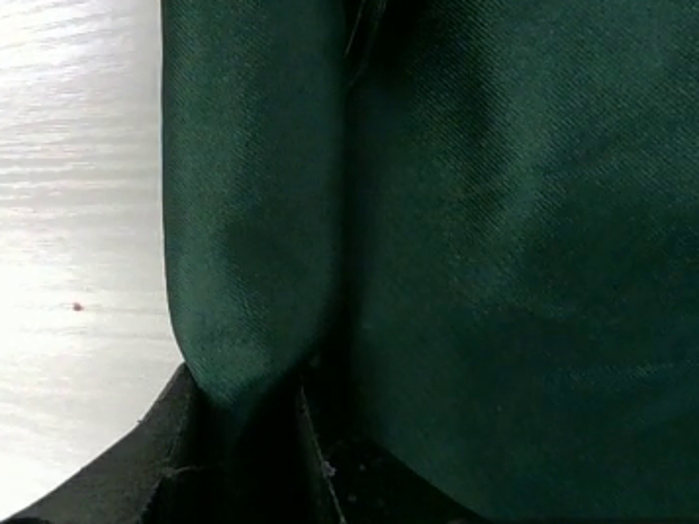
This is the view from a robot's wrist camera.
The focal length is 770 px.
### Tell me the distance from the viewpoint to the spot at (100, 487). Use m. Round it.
0.09

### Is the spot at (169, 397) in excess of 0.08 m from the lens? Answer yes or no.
Yes.

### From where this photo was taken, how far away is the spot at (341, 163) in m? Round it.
0.13

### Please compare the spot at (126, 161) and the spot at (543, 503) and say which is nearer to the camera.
spot at (543, 503)

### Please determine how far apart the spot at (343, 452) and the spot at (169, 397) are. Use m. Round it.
0.04

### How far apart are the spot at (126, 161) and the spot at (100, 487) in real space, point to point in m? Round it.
0.09

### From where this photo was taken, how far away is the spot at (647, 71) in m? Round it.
0.12

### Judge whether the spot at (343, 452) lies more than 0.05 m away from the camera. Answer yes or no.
Yes.

